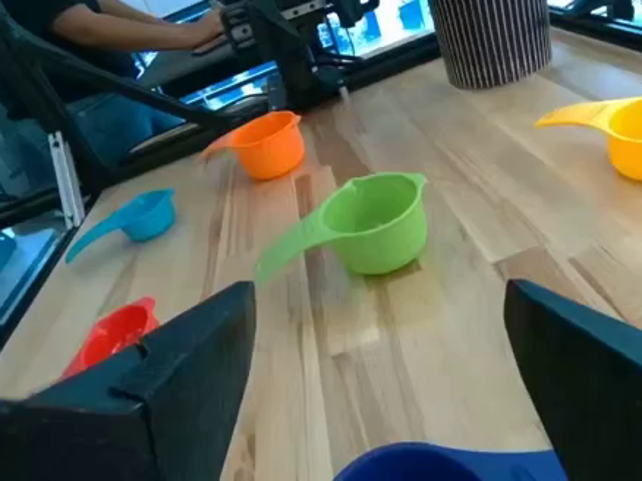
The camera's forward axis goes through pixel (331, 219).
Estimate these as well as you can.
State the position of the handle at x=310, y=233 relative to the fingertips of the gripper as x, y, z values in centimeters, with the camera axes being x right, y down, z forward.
(-3.2, -0.7, 24.4)
